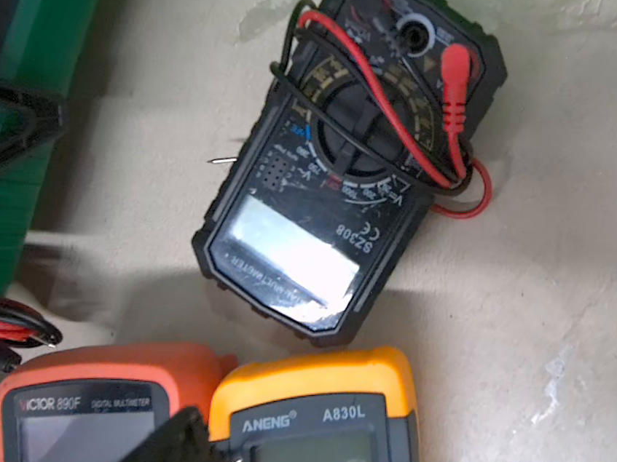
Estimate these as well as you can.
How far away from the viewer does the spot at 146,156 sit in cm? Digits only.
26.2
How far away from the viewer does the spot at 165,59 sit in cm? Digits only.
25.8
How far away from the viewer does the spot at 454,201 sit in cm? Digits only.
19.1
